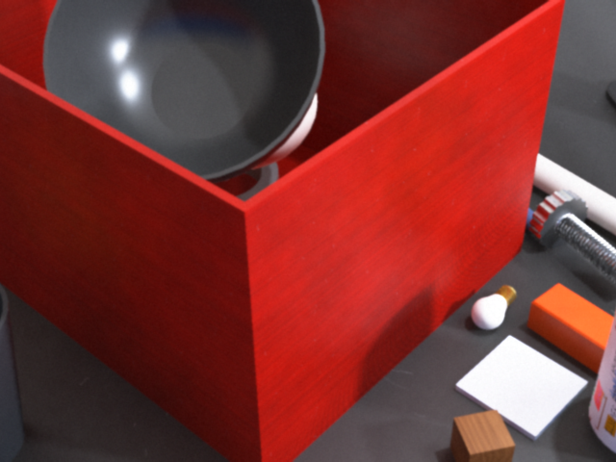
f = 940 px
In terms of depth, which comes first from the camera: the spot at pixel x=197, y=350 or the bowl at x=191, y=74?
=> the spot at pixel x=197, y=350
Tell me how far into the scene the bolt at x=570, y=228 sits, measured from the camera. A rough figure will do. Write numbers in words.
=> seventy-three centimetres
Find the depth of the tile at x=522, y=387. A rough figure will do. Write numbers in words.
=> sixty-four centimetres
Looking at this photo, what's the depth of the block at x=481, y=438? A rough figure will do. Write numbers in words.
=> fifty-eight centimetres
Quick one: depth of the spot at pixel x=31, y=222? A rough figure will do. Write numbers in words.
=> sixty-three centimetres
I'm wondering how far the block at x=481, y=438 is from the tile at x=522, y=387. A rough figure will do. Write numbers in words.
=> eight centimetres
